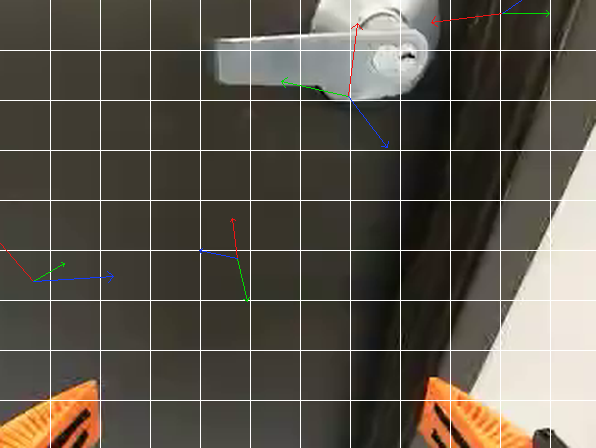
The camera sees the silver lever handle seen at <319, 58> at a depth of 10.2 inches.
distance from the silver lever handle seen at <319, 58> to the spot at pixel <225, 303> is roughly 9.5 inches
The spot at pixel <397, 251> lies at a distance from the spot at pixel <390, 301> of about 2.2 inches.
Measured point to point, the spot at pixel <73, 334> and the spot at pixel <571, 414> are 20.7 inches apart.
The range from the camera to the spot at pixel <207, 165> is 13.7 inches.
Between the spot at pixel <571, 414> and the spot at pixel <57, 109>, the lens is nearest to the spot at pixel <57, 109>.
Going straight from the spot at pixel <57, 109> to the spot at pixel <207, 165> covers 4.6 inches.
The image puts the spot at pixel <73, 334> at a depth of 16.1 inches.
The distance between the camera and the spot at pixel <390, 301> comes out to 16.9 inches.
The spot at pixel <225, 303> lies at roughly 16.2 inches from the camera.
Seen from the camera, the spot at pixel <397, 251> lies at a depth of 15.9 inches.
